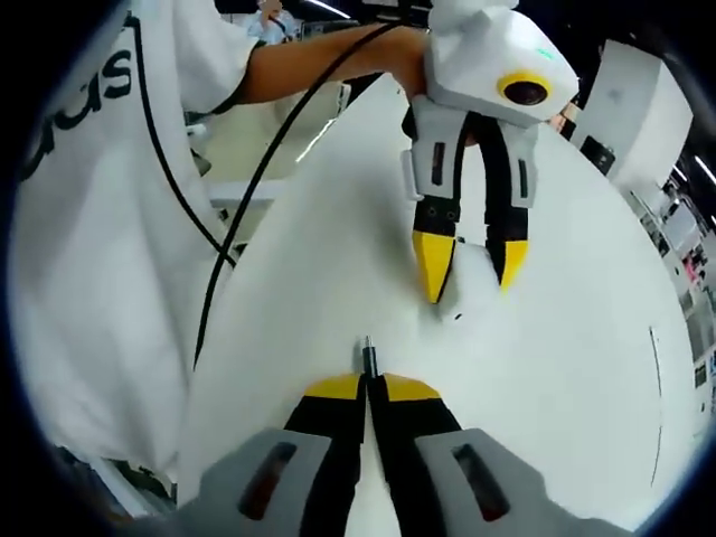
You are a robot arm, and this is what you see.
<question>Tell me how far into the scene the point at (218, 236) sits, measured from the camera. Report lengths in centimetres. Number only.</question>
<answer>27.0</answer>
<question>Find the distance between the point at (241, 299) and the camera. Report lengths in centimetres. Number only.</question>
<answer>14.6</answer>
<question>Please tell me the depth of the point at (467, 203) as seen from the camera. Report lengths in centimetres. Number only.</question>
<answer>23.9</answer>
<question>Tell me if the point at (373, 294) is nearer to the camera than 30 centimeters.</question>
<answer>Yep.</answer>
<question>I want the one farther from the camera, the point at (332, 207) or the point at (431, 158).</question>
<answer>point at (332, 207)</answer>
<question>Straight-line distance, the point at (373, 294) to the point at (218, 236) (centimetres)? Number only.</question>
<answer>24.4</answer>
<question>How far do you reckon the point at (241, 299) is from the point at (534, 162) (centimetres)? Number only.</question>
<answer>22.6</answer>
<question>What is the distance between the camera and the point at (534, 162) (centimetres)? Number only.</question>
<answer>12.2</answer>
